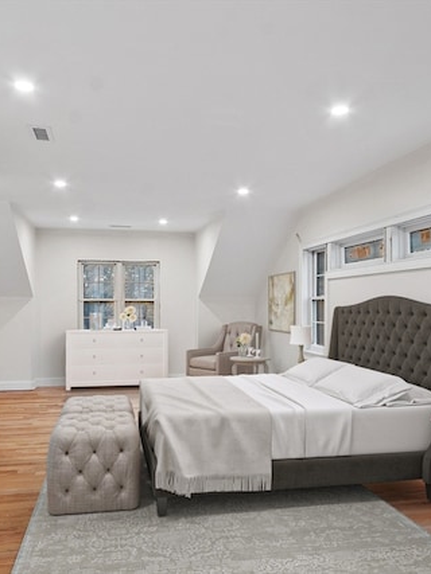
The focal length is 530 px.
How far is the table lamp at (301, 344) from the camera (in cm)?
557.4
